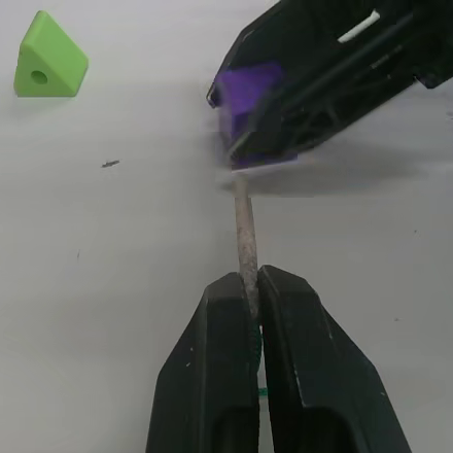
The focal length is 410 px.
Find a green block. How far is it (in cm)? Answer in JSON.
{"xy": [51, 67], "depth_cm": 18.6}
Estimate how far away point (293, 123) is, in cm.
13.5
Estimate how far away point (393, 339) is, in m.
0.121
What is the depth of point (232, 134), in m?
0.150
